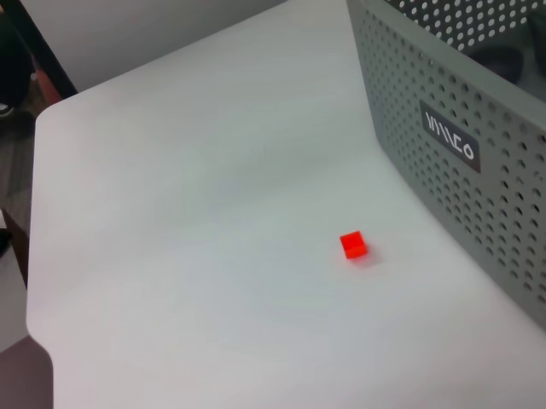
What's the camera depth reading for pixel (255, 53), in centimetres? Reply in plain English.
Answer:
Depth: 65.3 centimetres.
What's the camera depth reading for pixel (416, 159), in centimetres? Reply in plain English.
Answer:
Depth: 35.7 centimetres.
What's the camera depth reading for pixel (261, 314), in centimetres? Reply in plain English.
Answer:
Depth: 37.1 centimetres.
What's the camera depth reading for pixel (149, 117), in centimetres? Reply in plain English.
Answer:
Depth: 61.9 centimetres.
What's the camera depth reading for pixel (19, 131), in centimetres? Reply in plain English.
Answer:
Depth: 265.6 centimetres.
What's the camera depth reading for pixel (244, 50), in centimetres? Reply in plain English.
Answer:
Depth: 66.8 centimetres.
Distance of pixel (142, 140) from the lens, in centimetres? Reply in plain English.
Answer:
Somewhere near 58.8 centimetres.
